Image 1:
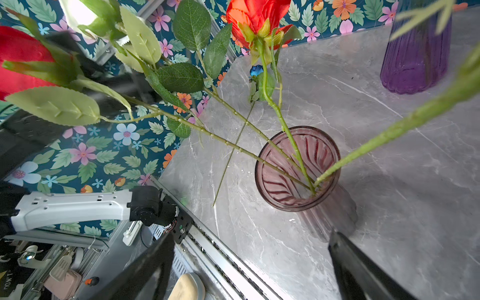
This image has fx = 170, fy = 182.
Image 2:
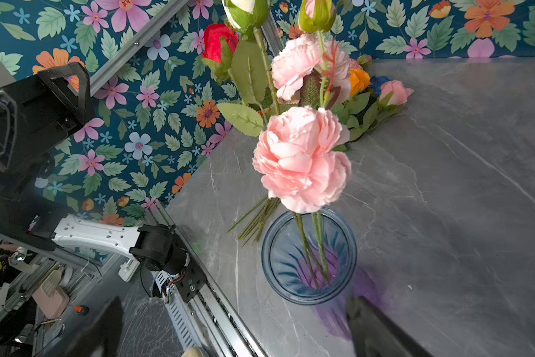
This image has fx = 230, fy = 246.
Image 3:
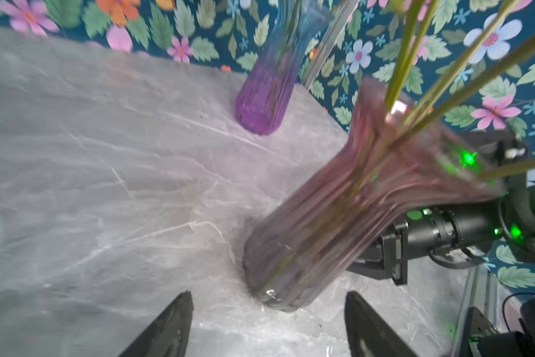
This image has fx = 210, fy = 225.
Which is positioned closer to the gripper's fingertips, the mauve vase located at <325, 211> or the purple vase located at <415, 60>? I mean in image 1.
mauve vase
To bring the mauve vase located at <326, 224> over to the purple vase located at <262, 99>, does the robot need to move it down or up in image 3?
up
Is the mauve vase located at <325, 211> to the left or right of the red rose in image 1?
right
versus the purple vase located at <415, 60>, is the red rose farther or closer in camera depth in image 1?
closer
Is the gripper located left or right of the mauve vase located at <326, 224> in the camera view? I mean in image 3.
left
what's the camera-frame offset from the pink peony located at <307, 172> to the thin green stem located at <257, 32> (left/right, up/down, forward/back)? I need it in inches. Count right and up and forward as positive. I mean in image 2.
[-1.2, 4.8, 2.1]
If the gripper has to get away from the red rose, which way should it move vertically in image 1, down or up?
down
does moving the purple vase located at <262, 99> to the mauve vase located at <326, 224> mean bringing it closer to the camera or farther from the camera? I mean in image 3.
closer
